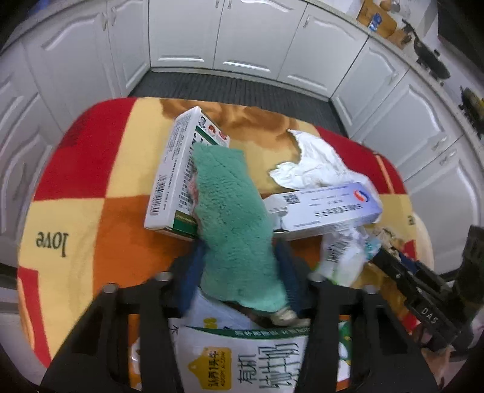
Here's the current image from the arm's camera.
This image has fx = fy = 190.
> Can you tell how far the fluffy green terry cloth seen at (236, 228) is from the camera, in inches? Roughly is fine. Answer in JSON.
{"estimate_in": 4}
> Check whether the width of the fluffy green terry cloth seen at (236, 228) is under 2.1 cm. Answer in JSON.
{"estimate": false}
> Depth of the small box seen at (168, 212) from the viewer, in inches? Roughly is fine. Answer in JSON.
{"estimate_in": 4}
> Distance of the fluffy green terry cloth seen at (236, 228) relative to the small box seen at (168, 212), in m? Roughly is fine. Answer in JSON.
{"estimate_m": 0.04}
